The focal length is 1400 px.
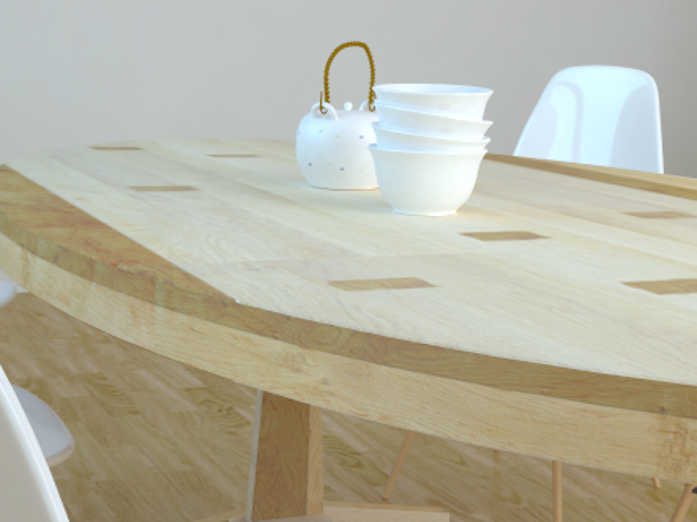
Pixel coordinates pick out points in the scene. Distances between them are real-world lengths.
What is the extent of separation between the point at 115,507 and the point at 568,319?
6.26 feet

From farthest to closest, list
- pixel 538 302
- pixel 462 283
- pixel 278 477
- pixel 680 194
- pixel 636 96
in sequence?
pixel 636 96
pixel 278 477
pixel 680 194
pixel 462 283
pixel 538 302

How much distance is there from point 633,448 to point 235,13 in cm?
441

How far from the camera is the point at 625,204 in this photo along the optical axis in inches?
75.5

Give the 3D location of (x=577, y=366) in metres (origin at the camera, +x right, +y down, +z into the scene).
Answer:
(0.16, 0.07, 0.95)

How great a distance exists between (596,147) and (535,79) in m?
2.70

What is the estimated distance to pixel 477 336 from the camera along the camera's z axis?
1037 millimetres

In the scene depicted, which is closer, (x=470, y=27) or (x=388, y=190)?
(x=388, y=190)

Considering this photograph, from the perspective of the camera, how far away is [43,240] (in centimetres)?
147

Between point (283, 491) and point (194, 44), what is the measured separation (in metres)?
2.92

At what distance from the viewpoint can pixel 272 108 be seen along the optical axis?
529 cm

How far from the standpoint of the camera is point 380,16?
5.40m

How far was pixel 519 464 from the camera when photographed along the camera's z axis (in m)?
3.18

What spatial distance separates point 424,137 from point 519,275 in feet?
1.31

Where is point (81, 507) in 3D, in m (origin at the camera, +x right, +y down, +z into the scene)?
(-0.52, 0.48, 2.85)

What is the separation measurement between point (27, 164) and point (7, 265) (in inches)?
24.4

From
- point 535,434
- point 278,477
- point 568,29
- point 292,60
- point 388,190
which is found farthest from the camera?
point 568,29

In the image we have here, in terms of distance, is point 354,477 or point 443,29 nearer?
point 354,477

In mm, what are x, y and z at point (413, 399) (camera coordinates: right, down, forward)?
(48, 100, 1030)

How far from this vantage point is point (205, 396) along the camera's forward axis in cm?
370

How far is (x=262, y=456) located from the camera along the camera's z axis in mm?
2493

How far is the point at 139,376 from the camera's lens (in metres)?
3.90

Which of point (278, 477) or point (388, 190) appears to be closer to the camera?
point (388, 190)
